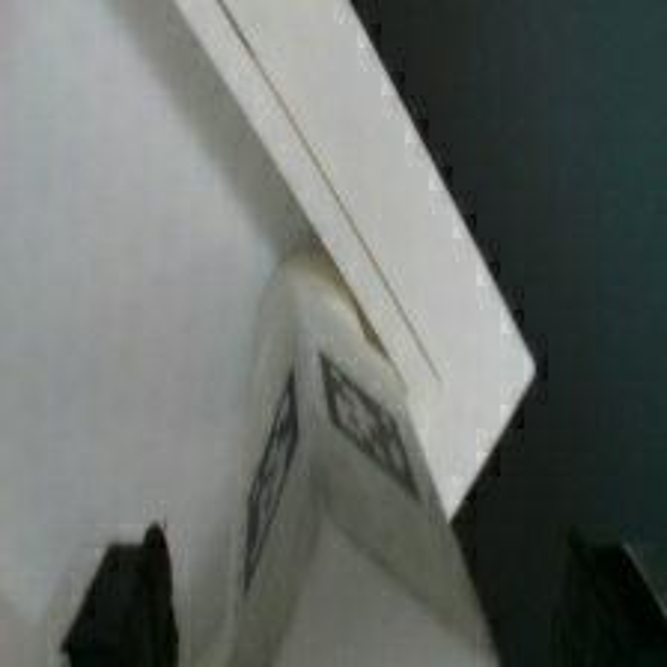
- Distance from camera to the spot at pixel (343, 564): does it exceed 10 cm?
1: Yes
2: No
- 2
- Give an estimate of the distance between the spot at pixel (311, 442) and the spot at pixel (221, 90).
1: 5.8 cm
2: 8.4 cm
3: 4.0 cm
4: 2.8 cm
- 2
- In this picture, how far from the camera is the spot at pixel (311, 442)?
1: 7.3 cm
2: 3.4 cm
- 1
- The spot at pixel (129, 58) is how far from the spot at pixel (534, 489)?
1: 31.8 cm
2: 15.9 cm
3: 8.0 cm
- 2
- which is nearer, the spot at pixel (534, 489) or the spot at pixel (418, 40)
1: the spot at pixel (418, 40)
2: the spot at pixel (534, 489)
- 1
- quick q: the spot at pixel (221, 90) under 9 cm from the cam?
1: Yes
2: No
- 2
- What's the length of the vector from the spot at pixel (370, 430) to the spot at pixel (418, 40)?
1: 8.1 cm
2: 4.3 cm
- 1
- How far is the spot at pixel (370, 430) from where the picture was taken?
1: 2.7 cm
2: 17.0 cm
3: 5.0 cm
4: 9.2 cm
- 4
